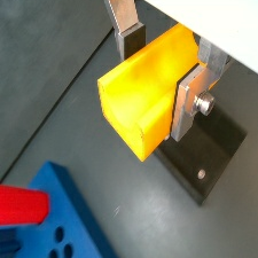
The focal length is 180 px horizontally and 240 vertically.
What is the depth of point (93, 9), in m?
0.383
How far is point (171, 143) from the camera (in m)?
0.312
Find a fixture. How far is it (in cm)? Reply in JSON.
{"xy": [207, 163], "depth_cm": 29.0}
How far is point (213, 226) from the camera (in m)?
0.275
